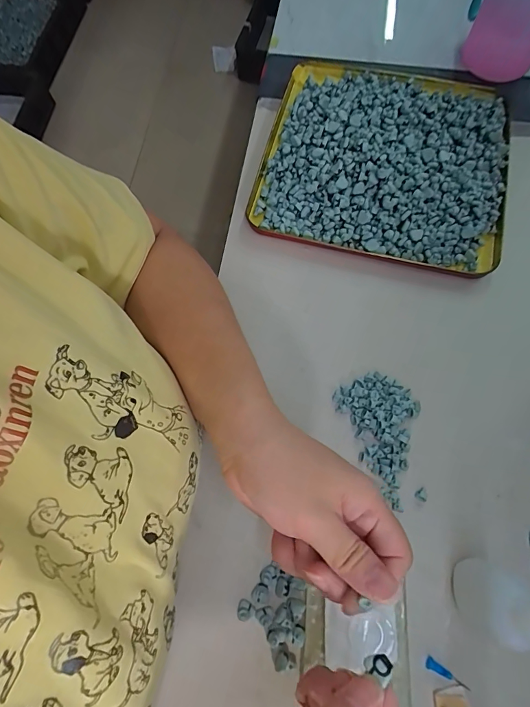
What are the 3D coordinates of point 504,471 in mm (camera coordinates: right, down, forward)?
(190, 93, 308)

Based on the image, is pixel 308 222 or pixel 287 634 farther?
pixel 308 222

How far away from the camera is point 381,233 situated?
1.190ft

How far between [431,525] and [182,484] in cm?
18.9

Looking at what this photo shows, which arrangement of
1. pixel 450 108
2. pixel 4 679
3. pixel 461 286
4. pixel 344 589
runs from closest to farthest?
pixel 4 679 → pixel 344 589 → pixel 461 286 → pixel 450 108

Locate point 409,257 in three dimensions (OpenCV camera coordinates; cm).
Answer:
(13.3, -8.8, 35.7)

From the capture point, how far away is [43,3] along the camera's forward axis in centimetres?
194.6

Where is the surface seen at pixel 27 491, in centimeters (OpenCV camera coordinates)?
(-10.5, 6.1, 17.2)

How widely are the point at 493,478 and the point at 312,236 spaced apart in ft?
0.84

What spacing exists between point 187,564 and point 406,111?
0.47m

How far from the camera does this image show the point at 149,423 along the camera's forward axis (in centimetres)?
22.5

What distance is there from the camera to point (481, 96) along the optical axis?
1.389 ft

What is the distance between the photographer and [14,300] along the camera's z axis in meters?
0.18

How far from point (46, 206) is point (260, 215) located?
0.21 meters

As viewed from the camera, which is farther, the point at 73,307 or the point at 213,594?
the point at 213,594

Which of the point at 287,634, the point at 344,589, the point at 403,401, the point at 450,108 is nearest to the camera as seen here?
the point at 344,589

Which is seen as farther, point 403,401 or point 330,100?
point 330,100

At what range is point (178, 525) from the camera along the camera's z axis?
0.801ft

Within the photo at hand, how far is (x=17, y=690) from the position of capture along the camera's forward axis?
0.15m

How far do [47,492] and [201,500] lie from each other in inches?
5.45

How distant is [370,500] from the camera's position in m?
0.21

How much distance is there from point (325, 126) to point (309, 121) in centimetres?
2.5

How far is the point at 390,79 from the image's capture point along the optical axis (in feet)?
1.42
